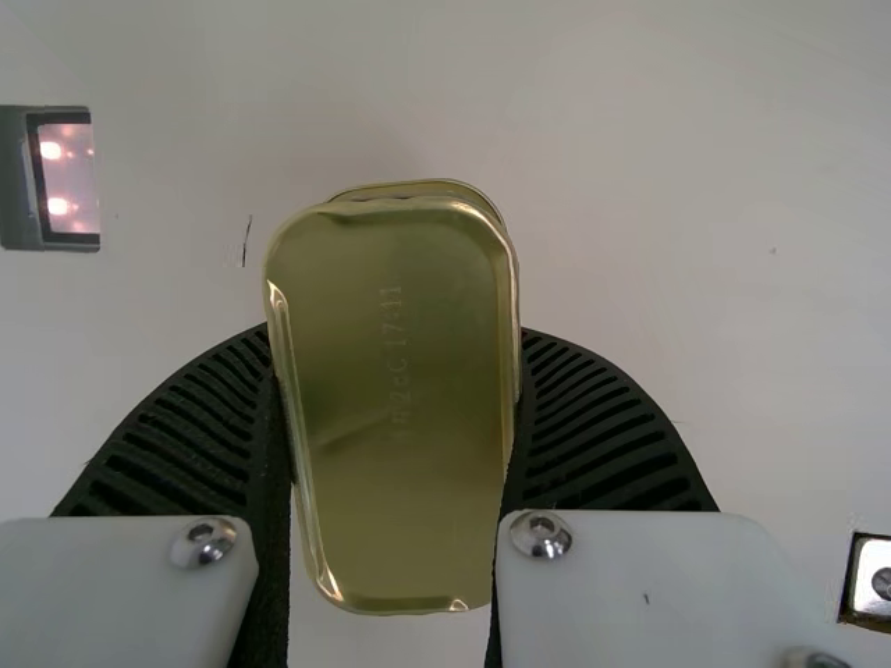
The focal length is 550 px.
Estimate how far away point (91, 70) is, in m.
0.22
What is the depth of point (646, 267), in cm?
19.6
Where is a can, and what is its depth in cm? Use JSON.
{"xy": [391, 291], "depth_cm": 10.2}
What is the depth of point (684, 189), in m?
0.19
